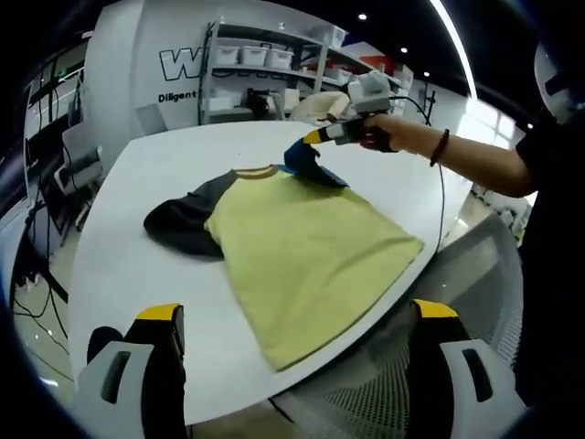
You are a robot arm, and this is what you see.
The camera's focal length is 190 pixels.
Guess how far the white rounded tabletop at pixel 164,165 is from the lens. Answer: Along the camera's viewing axis, the white rounded tabletop at pixel 164,165 is 490 mm out.
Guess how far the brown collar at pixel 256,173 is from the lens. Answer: Along the camera's viewing axis, the brown collar at pixel 256,173 is 490 mm out.
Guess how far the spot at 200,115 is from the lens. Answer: Along the camera's viewing axis, the spot at 200,115 is 2091 mm out.
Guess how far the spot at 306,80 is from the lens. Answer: Along the camera's viewing axis, the spot at 306,80 is 2656 mm out.
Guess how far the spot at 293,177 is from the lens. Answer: Along the camera's viewing axis, the spot at 293,177 is 498 mm out.
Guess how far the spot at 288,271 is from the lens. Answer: Along the camera's viewing axis, the spot at 288,271 is 266 mm out.
